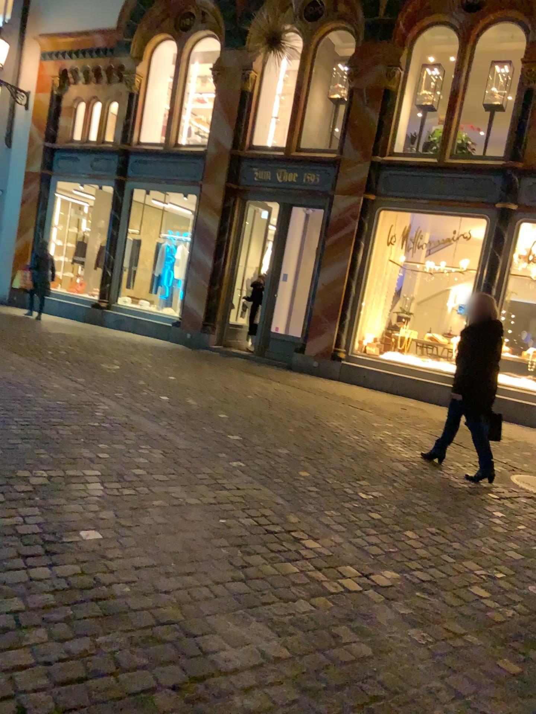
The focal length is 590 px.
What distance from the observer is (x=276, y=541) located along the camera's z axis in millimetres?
3150

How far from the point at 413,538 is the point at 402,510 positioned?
453 millimetres

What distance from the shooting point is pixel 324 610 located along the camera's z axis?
8.23ft

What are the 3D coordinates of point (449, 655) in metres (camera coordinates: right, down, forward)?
(0.73, 1.22, 2.36)

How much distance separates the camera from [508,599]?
2963 mm

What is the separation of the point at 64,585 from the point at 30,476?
118 cm

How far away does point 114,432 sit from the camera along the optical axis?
14.9 feet

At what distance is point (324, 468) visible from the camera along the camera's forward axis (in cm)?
464

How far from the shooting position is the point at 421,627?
2537mm

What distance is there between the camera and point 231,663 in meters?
2.04

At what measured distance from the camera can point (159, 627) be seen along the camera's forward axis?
216 centimetres

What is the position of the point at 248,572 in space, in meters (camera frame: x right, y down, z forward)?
(-0.09, 1.02, 2.73)

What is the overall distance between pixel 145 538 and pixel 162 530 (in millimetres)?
150

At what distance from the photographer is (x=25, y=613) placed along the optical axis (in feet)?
6.84

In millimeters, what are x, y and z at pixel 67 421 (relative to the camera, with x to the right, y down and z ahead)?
(-1526, 549, 4523)
